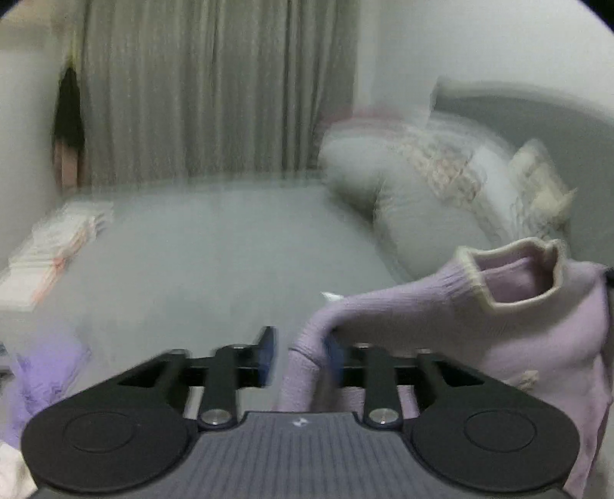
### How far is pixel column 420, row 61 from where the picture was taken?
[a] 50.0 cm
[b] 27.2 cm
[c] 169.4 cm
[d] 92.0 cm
c

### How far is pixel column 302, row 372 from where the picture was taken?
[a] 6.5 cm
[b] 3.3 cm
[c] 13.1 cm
c

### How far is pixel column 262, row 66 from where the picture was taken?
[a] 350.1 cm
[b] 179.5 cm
b

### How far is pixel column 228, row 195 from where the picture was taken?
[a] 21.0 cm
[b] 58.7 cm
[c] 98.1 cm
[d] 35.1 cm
c

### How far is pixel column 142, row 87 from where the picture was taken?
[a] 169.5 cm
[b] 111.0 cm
a

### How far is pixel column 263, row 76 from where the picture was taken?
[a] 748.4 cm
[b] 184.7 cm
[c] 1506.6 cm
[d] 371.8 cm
b

